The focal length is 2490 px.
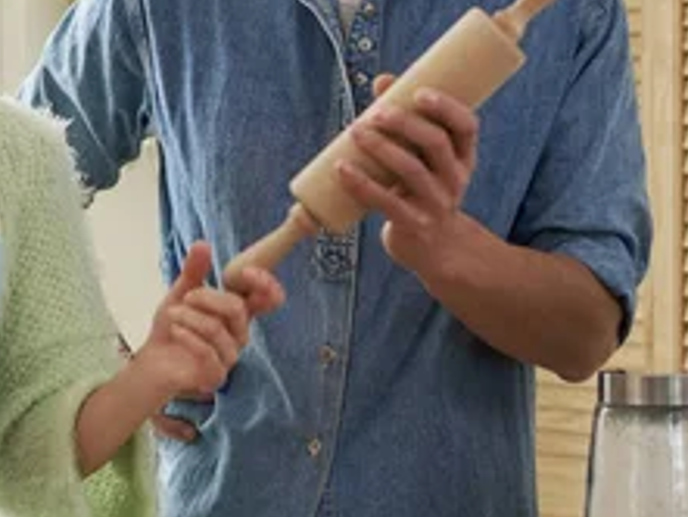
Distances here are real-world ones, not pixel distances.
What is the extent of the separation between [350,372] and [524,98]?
31 cm

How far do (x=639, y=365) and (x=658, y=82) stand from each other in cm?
50

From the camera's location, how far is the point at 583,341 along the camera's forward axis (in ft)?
7.50

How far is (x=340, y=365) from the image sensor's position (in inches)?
92.0

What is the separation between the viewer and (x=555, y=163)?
93.3 inches

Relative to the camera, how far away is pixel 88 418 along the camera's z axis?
2031mm

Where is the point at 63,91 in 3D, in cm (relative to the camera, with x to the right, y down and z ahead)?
(-29, -17, 253)

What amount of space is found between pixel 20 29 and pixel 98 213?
1.18ft

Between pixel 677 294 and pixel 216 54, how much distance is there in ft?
6.80

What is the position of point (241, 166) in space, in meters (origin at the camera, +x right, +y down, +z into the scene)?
(-0.10, -0.09, 2.40)

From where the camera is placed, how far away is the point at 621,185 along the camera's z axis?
2.36m

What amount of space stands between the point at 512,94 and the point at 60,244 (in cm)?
51

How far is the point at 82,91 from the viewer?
2525 millimetres

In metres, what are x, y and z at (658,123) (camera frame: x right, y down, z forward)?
(0.55, -0.24, 4.40)

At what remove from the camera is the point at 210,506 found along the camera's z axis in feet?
7.80

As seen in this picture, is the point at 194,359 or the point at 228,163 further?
the point at 228,163

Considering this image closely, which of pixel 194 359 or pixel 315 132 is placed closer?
pixel 194 359

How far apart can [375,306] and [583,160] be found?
9.5 inches

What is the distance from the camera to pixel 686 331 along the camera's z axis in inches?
172

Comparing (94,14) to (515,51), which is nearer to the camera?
(515,51)

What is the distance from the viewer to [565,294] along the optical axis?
225 centimetres
